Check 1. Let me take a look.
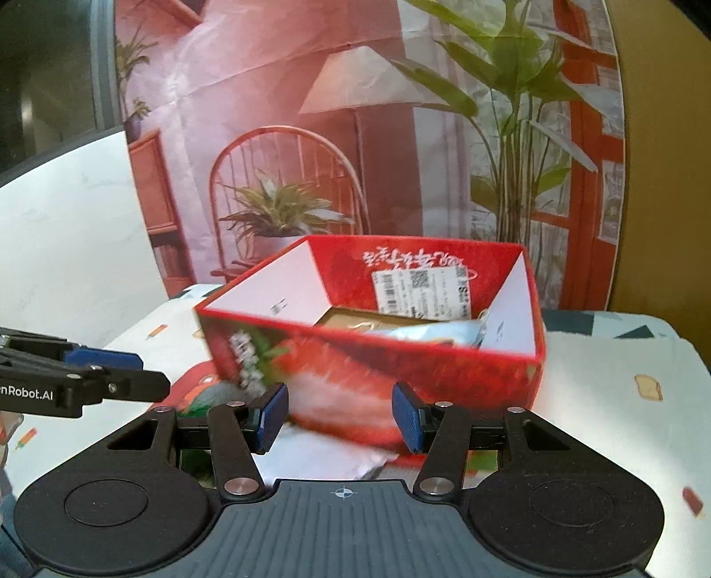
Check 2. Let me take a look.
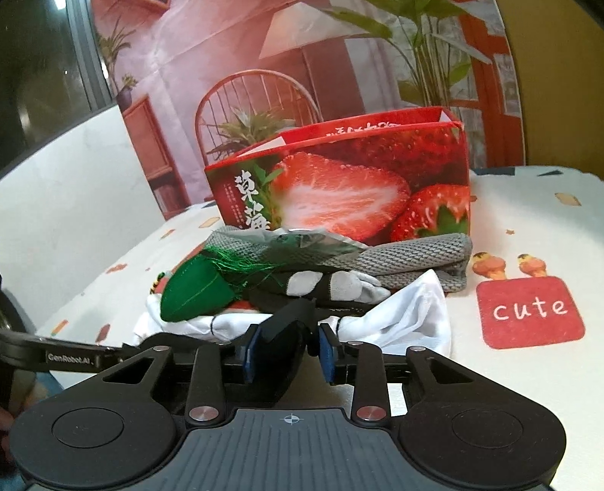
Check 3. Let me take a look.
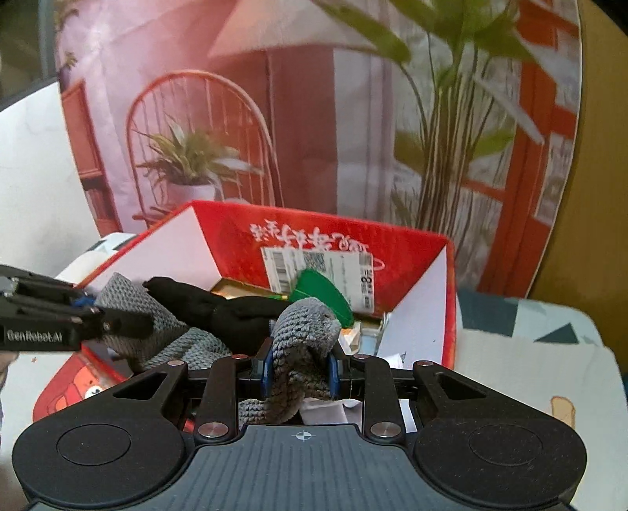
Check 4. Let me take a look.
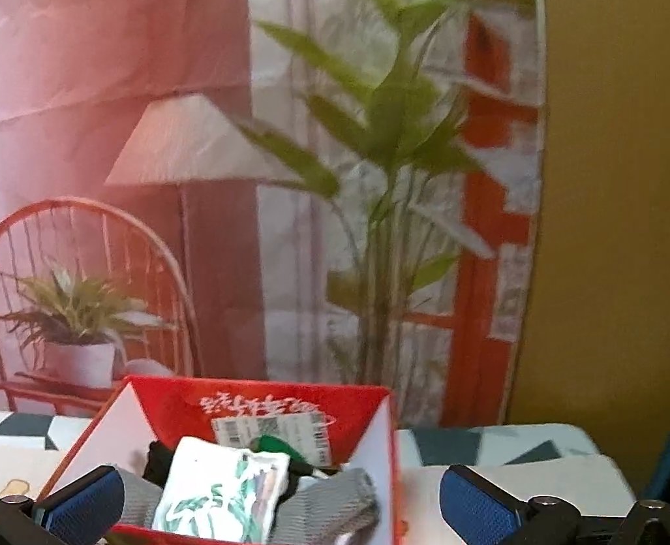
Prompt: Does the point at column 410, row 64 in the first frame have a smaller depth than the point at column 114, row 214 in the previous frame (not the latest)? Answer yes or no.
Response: Yes.

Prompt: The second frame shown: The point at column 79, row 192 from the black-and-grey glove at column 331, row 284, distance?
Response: 129.6 cm.

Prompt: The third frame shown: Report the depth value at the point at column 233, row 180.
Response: 55.9 cm.

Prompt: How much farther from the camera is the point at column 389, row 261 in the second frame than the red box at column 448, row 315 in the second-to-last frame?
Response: 6.3 cm.

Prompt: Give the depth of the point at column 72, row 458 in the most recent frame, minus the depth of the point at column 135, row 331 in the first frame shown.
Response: -18.1 cm.

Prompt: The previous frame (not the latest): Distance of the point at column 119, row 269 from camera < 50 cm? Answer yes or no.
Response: Yes.

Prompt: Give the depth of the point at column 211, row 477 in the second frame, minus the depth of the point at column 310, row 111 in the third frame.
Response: -38.8 cm.

